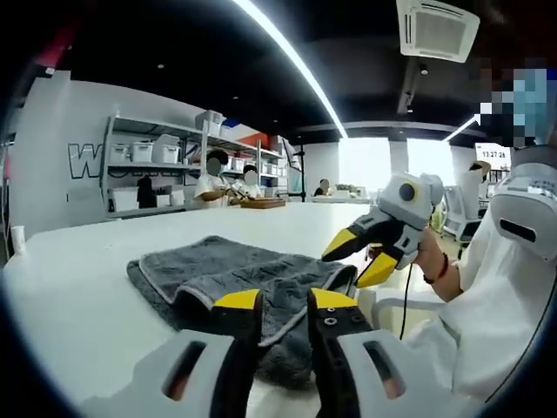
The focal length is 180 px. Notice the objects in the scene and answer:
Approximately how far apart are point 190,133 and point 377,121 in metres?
4.633

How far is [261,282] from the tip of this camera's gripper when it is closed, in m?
0.112

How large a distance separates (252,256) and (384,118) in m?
5.253

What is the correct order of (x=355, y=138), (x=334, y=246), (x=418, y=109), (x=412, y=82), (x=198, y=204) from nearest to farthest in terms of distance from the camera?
(x=334, y=246) → (x=198, y=204) → (x=412, y=82) → (x=418, y=109) → (x=355, y=138)

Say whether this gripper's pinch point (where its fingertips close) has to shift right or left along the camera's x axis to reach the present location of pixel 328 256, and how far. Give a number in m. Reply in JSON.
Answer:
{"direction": "right", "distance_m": 0.052}

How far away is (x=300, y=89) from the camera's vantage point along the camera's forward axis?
3.010 m

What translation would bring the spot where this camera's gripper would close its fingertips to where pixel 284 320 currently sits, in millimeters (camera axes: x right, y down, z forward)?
(5, 62, 36)

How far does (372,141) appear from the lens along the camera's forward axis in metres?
5.265

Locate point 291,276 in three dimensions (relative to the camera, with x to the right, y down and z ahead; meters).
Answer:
(0.014, 0.095, 0.245)

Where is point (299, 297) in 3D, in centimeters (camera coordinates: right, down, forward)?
(2.2, 10.7, 20.2)

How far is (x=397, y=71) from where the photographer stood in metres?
1.972

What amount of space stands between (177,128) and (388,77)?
3.569 metres

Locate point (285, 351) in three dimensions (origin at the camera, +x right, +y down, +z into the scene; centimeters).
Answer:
(0.3, 11.8, 11.8)

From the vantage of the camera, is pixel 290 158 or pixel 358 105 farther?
pixel 358 105

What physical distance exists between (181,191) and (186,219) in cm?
186.8

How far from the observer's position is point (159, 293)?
180 mm

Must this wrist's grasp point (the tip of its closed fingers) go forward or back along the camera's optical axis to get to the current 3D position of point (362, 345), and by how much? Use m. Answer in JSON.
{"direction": "back", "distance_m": 0.075}

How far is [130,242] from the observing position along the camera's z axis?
0.410m

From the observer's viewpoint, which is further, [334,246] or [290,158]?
[290,158]

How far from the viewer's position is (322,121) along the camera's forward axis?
15.247 feet

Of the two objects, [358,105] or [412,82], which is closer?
[412,82]

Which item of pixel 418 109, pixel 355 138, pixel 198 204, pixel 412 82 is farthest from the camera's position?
pixel 355 138

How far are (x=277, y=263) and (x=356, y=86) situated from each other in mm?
3840

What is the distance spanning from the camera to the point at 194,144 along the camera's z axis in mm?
2929

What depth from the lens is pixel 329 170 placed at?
5.951 m

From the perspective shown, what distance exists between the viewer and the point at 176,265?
0.865ft

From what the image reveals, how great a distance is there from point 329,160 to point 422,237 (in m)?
6.159
